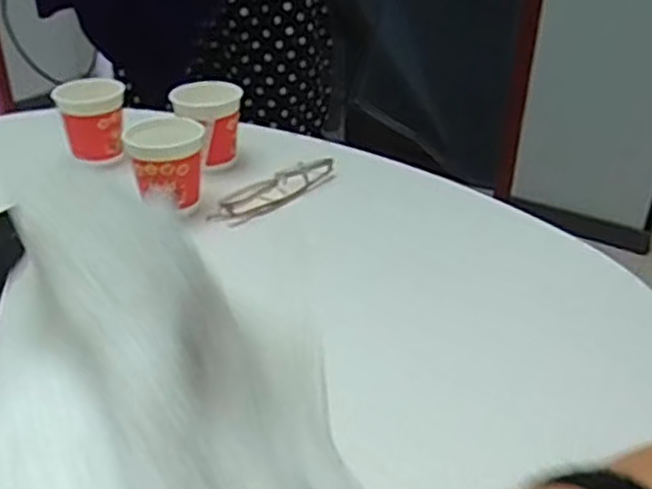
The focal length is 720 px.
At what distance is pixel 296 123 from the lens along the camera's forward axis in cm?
125.7

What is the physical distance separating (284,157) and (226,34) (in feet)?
1.324

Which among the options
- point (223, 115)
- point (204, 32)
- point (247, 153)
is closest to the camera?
point (223, 115)

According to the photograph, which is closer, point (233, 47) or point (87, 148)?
point (87, 148)

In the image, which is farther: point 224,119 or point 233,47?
point 233,47

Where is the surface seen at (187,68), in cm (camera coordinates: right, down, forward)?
(-22.8, -28.8, 117.0)

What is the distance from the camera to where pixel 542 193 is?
105.95 inches

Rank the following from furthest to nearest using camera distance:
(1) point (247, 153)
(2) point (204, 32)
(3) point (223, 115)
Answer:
(2) point (204, 32)
(1) point (247, 153)
(3) point (223, 115)

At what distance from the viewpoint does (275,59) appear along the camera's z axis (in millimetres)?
1185

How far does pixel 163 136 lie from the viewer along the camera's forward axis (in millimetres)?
621

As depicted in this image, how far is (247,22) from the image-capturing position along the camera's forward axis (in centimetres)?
112.8

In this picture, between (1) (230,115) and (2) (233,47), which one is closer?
(1) (230,115)

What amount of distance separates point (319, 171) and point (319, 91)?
0.621 metres

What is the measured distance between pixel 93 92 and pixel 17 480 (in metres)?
0.624

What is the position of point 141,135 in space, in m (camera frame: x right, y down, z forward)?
(-0.159, -0.094, 0.614)

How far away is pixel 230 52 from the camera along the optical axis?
1155 millimetres

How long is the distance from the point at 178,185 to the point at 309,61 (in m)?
0.671

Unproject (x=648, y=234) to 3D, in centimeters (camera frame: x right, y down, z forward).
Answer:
(109.2, -3.3, 251.4)

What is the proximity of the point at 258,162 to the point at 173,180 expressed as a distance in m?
0.238

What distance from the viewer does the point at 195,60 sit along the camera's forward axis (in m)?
1.161

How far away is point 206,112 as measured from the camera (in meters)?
0.694

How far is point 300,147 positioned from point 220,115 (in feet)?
0.449

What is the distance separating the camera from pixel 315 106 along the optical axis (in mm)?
1291
